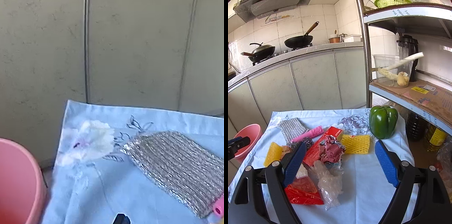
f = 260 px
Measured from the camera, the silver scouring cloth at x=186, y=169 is 28.9 centimetres away.
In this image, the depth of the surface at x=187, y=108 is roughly 113.2 centimetres.
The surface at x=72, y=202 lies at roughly 25.5 centimetres from the camera.
